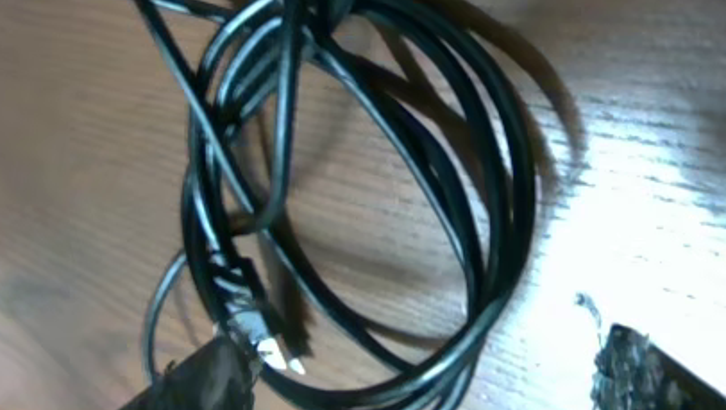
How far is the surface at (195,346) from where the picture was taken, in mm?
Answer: Approximately 248 mm
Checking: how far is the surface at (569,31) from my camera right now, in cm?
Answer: Approximately 11.0 cm
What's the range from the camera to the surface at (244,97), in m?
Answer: Approximately 0.157 m
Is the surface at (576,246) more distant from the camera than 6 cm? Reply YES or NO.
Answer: YES
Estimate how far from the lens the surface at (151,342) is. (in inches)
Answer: Approximately 10.2 in
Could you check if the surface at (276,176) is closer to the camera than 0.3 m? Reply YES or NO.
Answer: YES
